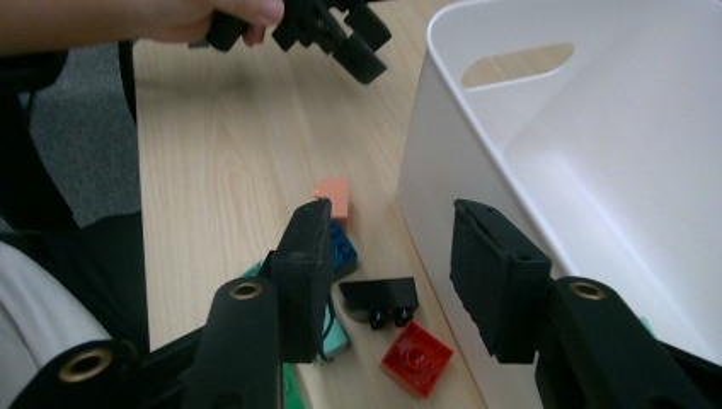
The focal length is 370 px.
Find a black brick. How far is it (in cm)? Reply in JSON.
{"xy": [380, 302], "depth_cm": 22.3}
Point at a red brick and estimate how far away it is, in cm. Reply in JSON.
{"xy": [418, 358], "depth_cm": 22.3}
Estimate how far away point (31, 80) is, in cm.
27.8
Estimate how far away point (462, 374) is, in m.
0.23
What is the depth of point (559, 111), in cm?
29.1
